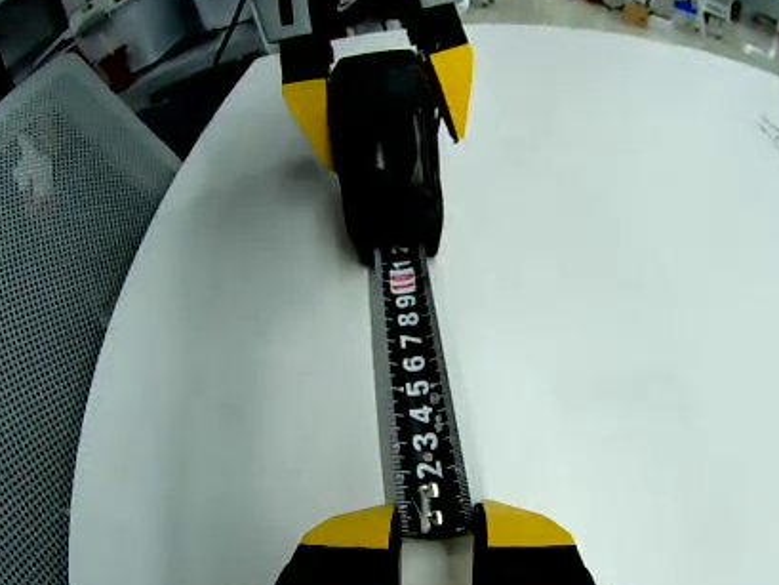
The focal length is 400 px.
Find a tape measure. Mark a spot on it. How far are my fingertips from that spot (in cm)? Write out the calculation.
Where the fingertips would meet: at (451, 490), depth ≈ 12.5 cm
Tape measure: at (431, 498), depth ≈ 11.6 cm
Ahead = object depth - fingertip depth = 11.6 - 12.5 = -0.9 cm
Right of the fingertips ≈ -0.6 cm
Down from the fingertips ≈ -0.2 cm
Distance = sqrt(ahead^2 + right^2 + down^2) = sqrt((-0.9)^2 + (-0.6)^2 + (-0.2)^2) = 1.1 cm
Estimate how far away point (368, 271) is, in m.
0.185
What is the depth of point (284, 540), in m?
0.116
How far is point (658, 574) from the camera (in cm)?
10.1
